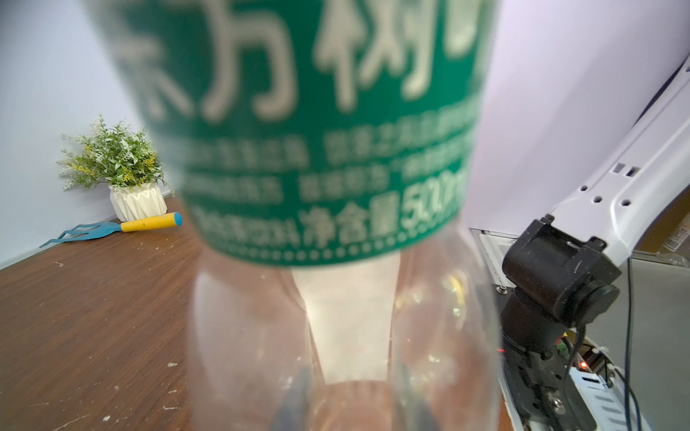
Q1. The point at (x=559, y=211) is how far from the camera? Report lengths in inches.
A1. 10.0 in

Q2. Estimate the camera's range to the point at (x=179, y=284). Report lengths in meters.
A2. 0.361 m

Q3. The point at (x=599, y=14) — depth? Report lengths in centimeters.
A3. 38.4 cm

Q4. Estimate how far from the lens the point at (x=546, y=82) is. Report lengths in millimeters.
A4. 430 mm

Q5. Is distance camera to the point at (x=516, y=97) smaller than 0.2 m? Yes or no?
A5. no

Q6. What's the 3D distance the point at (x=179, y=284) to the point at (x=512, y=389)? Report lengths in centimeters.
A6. 44.7 cm

